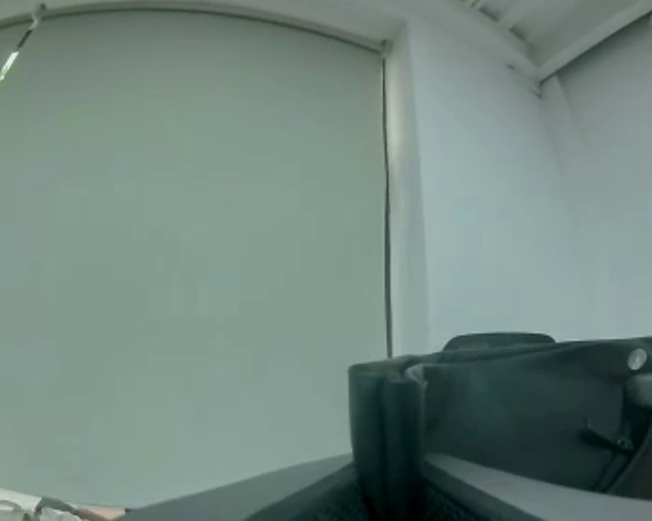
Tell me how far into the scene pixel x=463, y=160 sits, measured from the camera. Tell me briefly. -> Depth: 107.7 centimetres.
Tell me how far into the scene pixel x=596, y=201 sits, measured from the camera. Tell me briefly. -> Depth: 117.9 centimetres.
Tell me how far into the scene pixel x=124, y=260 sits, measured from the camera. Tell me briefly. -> Depth: 86.7 centimetres.
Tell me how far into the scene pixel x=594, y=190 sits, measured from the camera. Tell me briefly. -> Depth: 119.5 centimetres.
